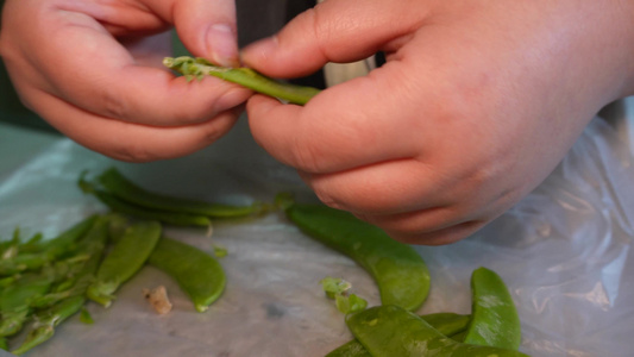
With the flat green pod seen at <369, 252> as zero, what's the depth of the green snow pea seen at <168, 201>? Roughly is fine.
6 cm
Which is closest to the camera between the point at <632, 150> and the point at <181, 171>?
The point at <632, 150>
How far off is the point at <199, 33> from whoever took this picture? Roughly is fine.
32 cm
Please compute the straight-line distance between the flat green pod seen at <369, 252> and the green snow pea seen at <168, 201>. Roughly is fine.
11 cm
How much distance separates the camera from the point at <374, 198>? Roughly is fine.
30 cm
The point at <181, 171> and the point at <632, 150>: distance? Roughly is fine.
22 cm
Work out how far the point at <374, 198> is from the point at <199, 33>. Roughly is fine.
9 cm
